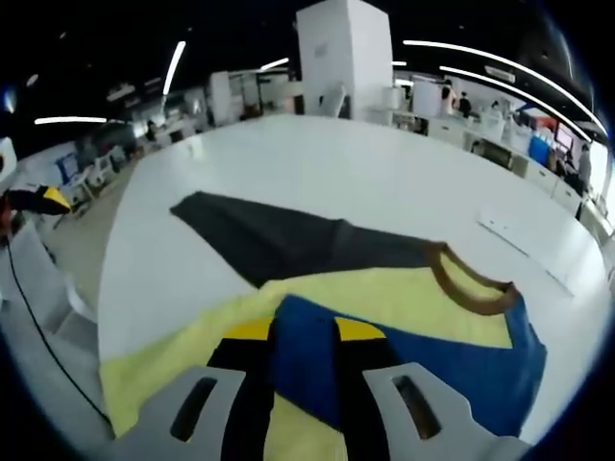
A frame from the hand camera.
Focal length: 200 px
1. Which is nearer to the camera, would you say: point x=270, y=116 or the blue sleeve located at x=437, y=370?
blue sleeve located at x=437, y=370
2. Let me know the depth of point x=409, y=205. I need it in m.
0.312
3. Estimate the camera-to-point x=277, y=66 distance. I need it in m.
5.407
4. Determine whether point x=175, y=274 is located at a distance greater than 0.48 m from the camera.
No
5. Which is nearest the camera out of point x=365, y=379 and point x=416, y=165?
point x=365, y=379
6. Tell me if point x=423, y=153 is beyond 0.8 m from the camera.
No
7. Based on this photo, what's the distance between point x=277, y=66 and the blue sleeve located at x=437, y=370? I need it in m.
7.996
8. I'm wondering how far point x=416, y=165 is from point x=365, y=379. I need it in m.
0.535
